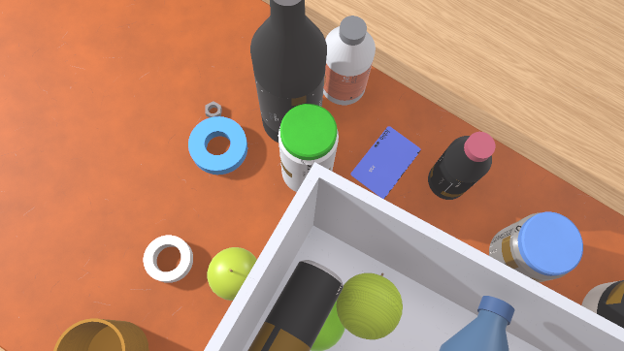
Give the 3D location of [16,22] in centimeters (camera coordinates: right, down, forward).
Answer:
(-39.0, -20.3, 75.7)

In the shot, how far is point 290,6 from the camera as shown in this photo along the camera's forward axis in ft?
1.49

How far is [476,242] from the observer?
2.256ft

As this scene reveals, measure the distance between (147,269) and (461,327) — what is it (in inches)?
14.68

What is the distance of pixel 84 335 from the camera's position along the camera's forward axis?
61.5cm

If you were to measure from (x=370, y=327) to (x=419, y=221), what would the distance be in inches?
5.83

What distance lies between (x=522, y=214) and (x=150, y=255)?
460 millimetres

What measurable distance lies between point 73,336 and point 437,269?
14.83 inches

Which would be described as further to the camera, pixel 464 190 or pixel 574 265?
pixel 464 190

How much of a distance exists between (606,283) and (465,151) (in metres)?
0.26

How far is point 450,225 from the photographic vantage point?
2.274 ft

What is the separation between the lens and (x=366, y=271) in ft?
2.21

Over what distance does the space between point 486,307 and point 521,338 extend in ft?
0.68

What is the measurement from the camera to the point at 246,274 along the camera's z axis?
2.037 feet

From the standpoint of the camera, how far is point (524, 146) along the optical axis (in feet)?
4.80

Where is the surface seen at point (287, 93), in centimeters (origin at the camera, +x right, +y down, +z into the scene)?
(-2.4, -8.3, 56.2)

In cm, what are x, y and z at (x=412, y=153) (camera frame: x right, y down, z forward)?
(13.2, -2.8, 71.8)

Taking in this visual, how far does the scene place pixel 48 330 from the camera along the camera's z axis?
65.1 cm

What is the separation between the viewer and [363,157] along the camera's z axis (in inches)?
28.14
